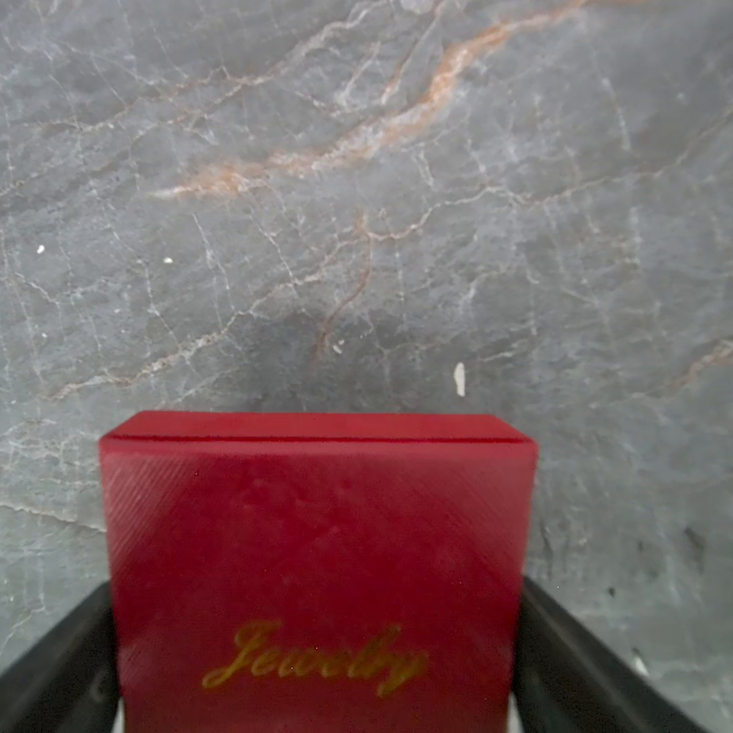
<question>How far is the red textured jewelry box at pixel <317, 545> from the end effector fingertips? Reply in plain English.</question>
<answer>The red textured jewelry box at pixel <317, 545> sits 2.7cm from the gripper's fingertips.</answer>
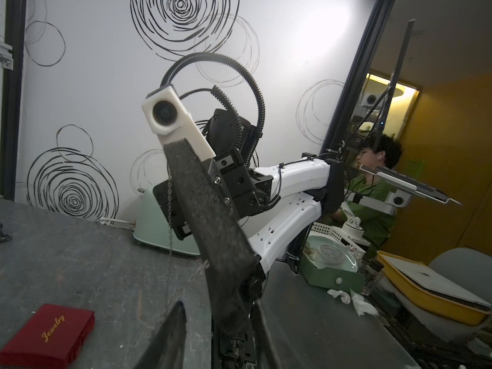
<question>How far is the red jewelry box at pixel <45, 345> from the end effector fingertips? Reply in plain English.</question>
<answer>The red jewelry box at pixel <45, 345> sits 36.6cm from the gripper's fingertips.</answer>
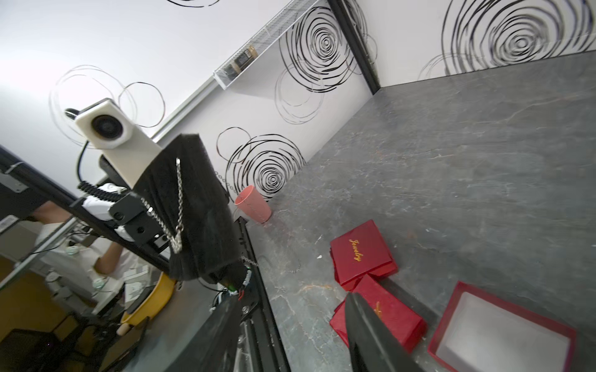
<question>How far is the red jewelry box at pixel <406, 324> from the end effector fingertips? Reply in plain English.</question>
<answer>The red jewelry box at pixel <406, 324> sits 21.1cm from the gripper's fingertips.</answer>
